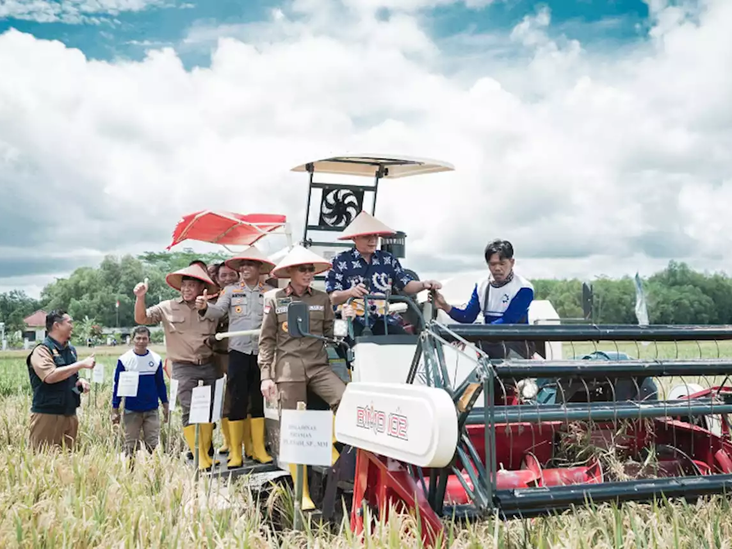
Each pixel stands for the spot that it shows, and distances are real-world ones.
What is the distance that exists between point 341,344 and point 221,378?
112 cm

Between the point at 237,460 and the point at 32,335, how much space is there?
77467mm

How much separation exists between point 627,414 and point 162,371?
6211 millimetres

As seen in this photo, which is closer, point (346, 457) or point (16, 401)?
point (346, 457)

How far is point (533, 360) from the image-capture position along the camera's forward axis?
13.8 ft

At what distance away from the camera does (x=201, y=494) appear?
545 centimetres

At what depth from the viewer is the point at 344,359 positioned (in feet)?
20.4

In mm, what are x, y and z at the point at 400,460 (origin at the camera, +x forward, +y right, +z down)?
(4416, 194, 1047)

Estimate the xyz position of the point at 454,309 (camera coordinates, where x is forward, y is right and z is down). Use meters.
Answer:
(6.86, 0.77, 0.31)

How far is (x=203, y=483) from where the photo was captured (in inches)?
224

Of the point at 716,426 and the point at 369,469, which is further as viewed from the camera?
the point at 716,426

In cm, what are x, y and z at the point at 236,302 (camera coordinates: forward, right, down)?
(711, -117, 25)

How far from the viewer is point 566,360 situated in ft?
15.0

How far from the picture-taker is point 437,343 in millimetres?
4469

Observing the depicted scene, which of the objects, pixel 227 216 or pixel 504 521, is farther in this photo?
pixel 227 216

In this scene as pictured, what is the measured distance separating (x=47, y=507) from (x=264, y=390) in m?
1.62

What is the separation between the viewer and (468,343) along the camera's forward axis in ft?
13.7

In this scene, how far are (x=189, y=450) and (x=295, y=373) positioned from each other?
235 cm

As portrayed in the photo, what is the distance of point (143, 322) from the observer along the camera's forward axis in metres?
7.54

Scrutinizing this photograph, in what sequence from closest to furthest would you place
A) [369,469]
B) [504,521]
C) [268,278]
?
[504,521] → [369,469] → [268,278]

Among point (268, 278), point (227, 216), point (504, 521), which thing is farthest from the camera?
point (227, 216)

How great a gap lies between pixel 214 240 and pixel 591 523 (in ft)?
22.3

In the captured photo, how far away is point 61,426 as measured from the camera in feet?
26.1
